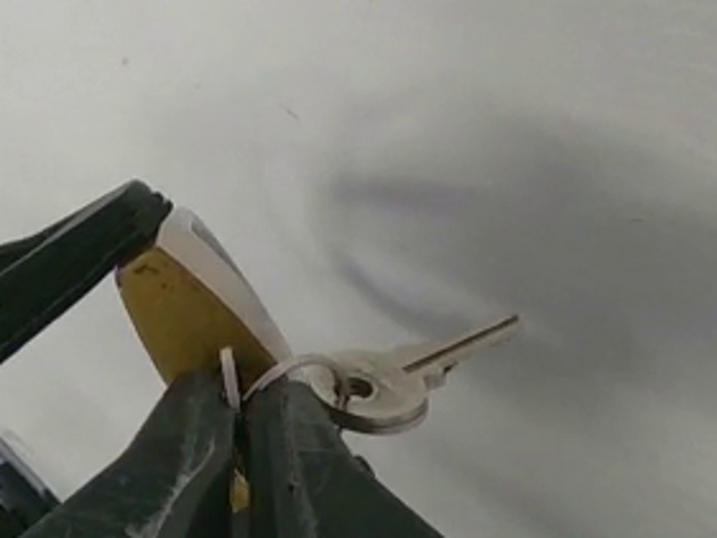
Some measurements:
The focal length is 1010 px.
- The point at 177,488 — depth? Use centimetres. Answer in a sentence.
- The scene depth at the point at 177,488 is 9.2 cm.
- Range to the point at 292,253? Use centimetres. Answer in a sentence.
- The point at 292,253 appears at a camera distance of 29.9 cm.
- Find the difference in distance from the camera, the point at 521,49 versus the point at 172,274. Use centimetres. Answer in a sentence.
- How much farther the point at 521,49 is than the point at 172,274 from the camera: 5.4 cm.
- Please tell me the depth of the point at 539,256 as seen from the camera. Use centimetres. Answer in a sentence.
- The point at 539,256 is at a depth of 22.5 cm.
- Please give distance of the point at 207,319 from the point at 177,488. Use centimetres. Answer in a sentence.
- The point at 207,319 and the point at 177,488 sit about 6.5 cm from each other.
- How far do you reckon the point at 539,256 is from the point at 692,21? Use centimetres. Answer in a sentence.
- The estimated distance from the point at 692,21 to the point at 539,256 is 6.4 cm.
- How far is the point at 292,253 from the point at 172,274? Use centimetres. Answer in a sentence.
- The vector from the point at 292,253 to the point at 172,274 has a length of 14.5 cm.
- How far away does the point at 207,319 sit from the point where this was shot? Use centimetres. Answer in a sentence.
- The point at 207,319 sits 15.5 cm from the camera.
